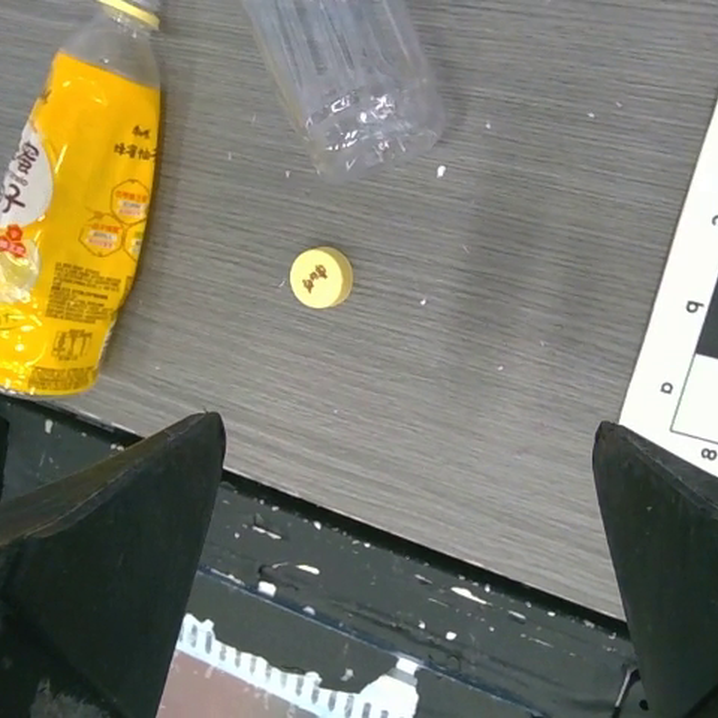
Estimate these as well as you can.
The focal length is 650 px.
Starting at the yellow bottle at (57, 262) in the picture, which direction, right or left, leads horizontally to the yellow cap at (322, 268)?
A) right
B) left
Answer: A)
Pulling the yellow bottle at (57, 262) toward the side edge of the photo it's closest to: left or right?
A) right
B) left
Answer: B)
